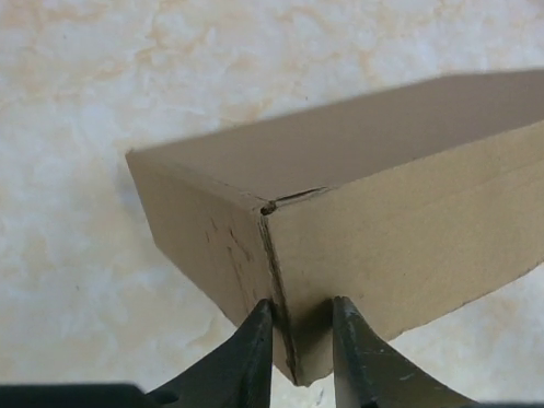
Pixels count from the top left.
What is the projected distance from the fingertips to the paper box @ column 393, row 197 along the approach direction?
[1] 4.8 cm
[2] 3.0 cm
[2]
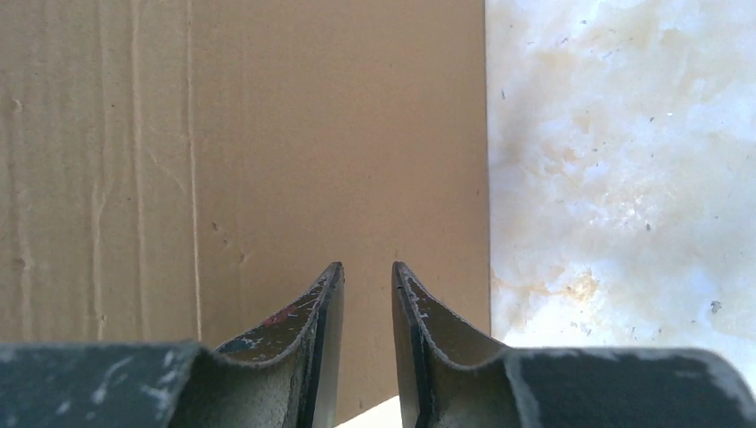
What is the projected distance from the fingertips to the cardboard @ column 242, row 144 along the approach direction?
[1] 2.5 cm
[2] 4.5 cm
[1]
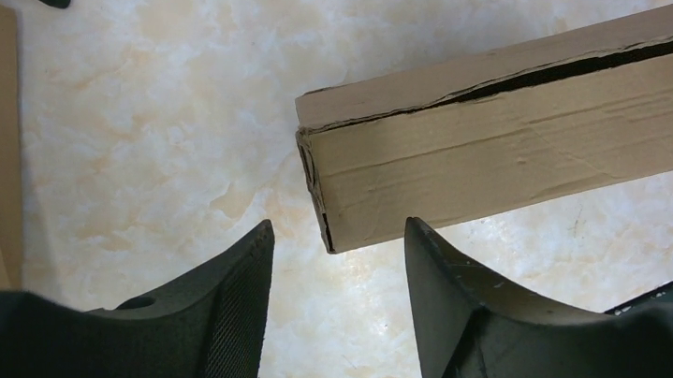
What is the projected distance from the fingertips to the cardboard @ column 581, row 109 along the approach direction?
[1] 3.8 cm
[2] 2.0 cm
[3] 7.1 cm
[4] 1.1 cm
[3]
